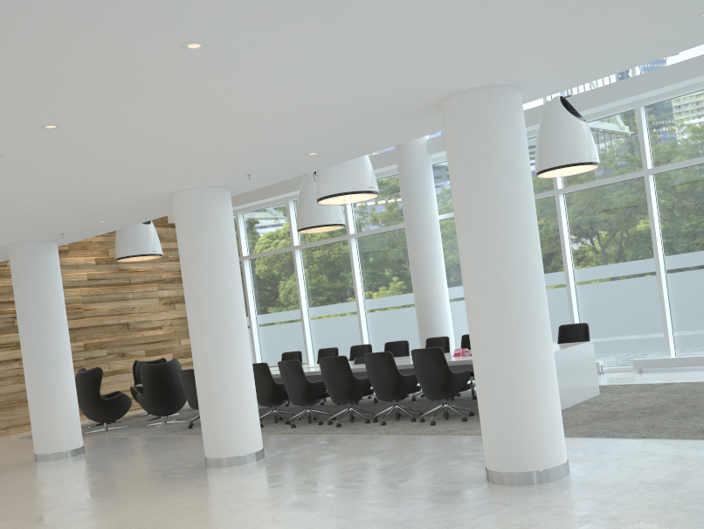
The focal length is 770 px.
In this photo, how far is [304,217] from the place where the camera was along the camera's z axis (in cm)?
1366

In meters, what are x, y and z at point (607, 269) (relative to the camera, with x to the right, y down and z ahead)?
(4.30, 0.09, 12.90)

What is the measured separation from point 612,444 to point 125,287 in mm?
13398

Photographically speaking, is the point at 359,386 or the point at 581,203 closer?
the point at 359,386

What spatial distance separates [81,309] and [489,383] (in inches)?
514

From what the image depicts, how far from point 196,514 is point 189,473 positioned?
2.08 metres

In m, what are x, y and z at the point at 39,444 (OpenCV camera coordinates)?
(-4.40, 2.54, 10.95)

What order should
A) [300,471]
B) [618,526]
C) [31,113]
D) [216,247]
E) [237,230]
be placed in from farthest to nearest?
[237,230], [216,247], [300,471], [31,113], [618,526]

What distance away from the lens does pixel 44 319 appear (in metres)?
11.1

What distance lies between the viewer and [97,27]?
4129 millimetres

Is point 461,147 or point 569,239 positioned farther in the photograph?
point 569,239

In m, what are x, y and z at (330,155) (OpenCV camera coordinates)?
(-0.21, -1.09, 7.88)

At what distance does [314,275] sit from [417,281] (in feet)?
11.4

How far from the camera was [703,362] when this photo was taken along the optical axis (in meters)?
11.5

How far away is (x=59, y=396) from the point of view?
1103 cm

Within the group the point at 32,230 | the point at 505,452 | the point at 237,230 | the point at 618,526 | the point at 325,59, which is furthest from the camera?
the point at 237,230

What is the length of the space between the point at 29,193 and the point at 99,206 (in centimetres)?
122

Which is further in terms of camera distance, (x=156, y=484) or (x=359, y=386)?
(x=359, y=386)

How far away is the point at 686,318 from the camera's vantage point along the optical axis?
12013 millimetres

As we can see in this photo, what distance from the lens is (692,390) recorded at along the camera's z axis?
9474 mm

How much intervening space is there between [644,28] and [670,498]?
3107mm

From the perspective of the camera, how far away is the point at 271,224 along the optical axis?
17930 mm

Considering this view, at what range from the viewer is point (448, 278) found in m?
15.0
